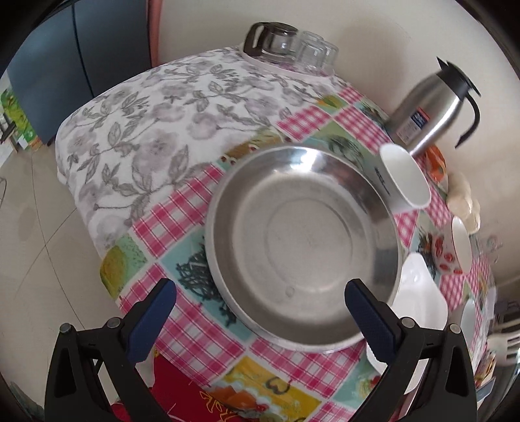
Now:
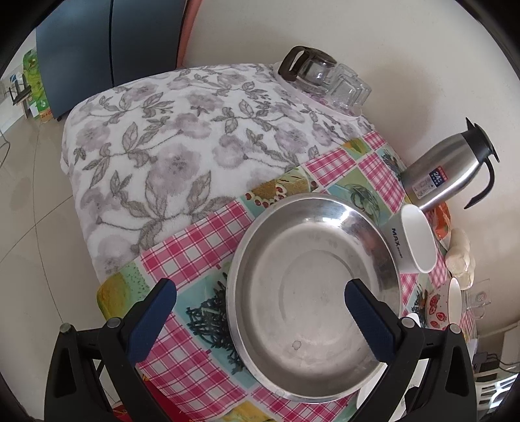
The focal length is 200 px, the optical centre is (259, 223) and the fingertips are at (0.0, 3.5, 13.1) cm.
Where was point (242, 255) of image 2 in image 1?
[215, 210]
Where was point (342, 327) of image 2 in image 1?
[338, 271]
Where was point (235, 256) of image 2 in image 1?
[209, 213]
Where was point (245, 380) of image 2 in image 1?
[240, 332]
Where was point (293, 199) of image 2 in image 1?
[260, 152]
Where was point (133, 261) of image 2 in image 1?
[126, 232]
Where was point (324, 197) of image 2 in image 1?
[294, 145]
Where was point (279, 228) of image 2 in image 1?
[252, 180]
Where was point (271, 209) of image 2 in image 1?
[238, 165]
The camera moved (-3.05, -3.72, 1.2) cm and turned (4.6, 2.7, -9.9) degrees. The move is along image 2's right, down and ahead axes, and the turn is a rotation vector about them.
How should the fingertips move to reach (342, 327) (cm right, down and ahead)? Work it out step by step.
Match in image 1: (338, 271)
Lens distortion: too large to triangulate
Depth by eye ~ 20.1 cm
Right of the camera ~ 10.0 cm
Down from the camera ~ 12.5 cm
From the fingertips = (right, down, depth) - fingertips = (10.0, 12.5, 20.1) - (0.0, 3.5, 13.1) = (10.0, 9.0, 7.0) cm
Between the fingers? no
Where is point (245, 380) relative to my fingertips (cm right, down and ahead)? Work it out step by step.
Match in image 1: (240, 332)
Lens distortion: large, but it has little effect on this depth
With the camera's turn undone = (240, 332) rotated by (-4.6, -2.7, 9.9) degrees = (208, 349)
Parallax in x = 208 - 245 = -37 px
Pixels from centre = 208 - 259 = -51 px
Depth = (focal length * move right - pixels from centre * move ahead) / parallax = (200 * (-3.05) - (-51) * 1.2) / (-37) = (-610 - (-61.2)) / (-37) = -548.8 / (-37) = 14.8 cm
Right of the camera ~ -1.3 cm
Down from the camera ~ 15.2 cm
From the fingertips = (right, down, depth) - fingertips = (-1.3, 15.2, 14.8) - (0.0, 3.5, 13.1) = (-1.3, 11.7, 1.7) cm
Between the fingers? no
